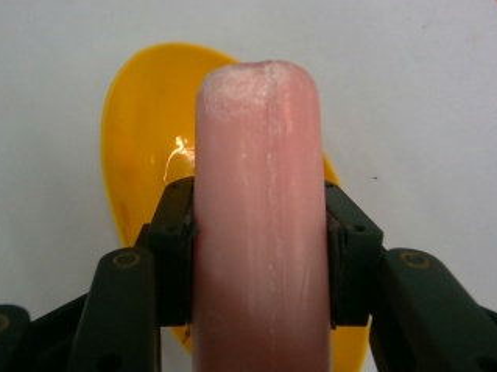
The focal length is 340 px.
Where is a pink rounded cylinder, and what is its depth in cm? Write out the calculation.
Position in the image: (260, 274)
Edge pixels: (197, 217), (324, 217)
Apparent span = 324 - 197 = 127 px
Real span ≈ 2.9 cm
Depth = focal length · real span / apparent span = 340 · 2.9 / 127 = 7.8 cm
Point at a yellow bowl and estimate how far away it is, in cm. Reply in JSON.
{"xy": [148, 140], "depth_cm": 12.7}
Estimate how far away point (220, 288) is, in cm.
7.4
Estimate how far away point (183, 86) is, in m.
0.128
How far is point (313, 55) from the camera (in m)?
0.188
